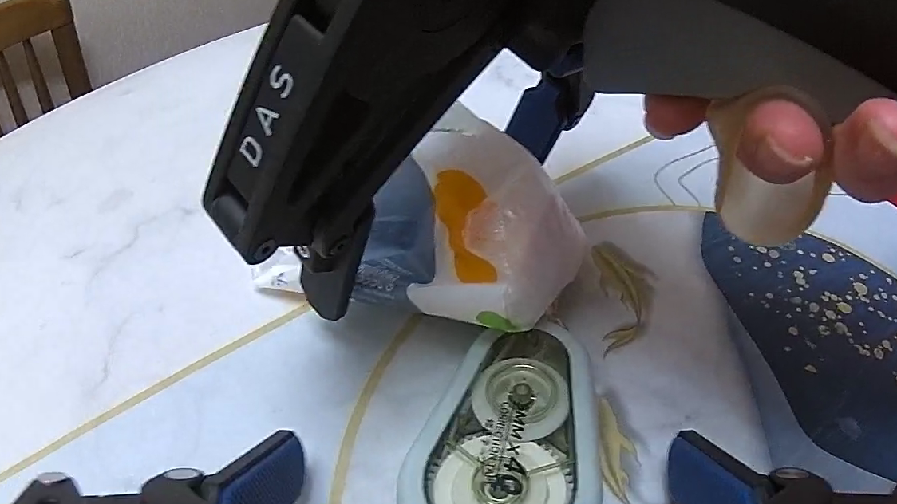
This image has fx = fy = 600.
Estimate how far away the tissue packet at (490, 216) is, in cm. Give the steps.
Actual span ≈ 5.3 cm
Opposite edges: (415, 309), (536, 160)
Span in pixels = √((536 − 415)² + (309 − 160)²) = 192 px
Distance from the camera = focal length × actual span / span in pixels = 600 × 5.3 / 192 = 16.6 cm
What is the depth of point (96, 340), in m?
0.191
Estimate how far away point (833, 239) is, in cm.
22.7
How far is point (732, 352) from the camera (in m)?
0.186
